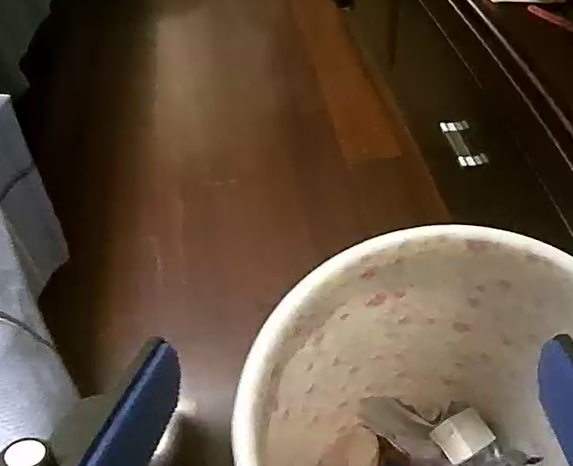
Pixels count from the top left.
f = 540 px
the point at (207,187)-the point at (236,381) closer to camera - the point at (236,381)
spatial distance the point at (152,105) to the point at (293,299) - 35.1 inches
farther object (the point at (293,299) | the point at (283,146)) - the point at (283,146)
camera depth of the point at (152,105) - 41.8 inches
